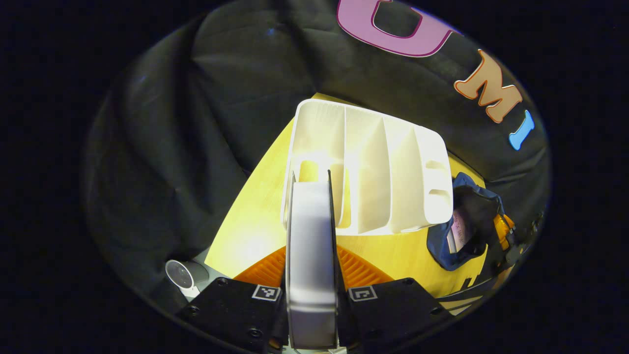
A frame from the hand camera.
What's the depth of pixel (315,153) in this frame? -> ~383 mm
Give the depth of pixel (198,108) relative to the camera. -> ~332 mm
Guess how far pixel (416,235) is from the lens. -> ~351 mm
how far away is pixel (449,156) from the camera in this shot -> ~535 mm
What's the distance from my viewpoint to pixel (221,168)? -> ~564 mm
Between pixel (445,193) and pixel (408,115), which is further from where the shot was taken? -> pixel (408,115)
